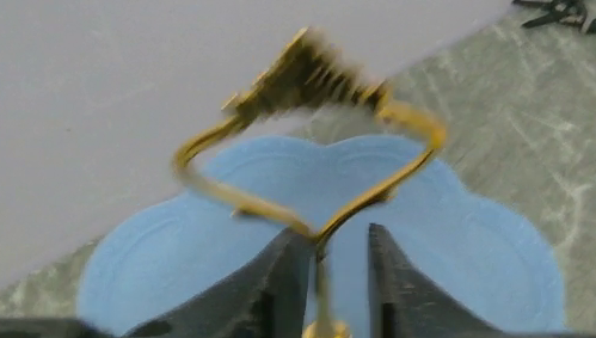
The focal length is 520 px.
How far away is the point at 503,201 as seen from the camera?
40.7cm

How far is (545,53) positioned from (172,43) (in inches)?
14.14

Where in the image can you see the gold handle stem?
(323, 293)

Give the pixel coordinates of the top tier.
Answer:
(474, 239)

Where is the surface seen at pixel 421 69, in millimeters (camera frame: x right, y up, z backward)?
(122, 98, -499)

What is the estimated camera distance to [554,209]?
396 millimetres

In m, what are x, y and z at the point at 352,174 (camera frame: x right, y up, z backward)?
(0.021, -0.002, -0.194)

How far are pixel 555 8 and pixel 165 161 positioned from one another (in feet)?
1.376

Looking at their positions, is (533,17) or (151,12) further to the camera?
(533,17)

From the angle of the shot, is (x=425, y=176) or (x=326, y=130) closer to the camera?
(x=425, y=176)

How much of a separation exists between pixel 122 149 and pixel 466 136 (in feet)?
0.932

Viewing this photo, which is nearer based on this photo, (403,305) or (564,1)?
(403,305)

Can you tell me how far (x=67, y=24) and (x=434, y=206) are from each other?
0.828ft

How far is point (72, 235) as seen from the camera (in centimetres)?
42.6

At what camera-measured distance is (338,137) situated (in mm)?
464

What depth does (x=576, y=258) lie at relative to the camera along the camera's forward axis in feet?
1.216

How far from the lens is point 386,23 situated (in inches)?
17.96

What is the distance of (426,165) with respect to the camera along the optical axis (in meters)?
0.185

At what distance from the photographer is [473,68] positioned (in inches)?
19.39
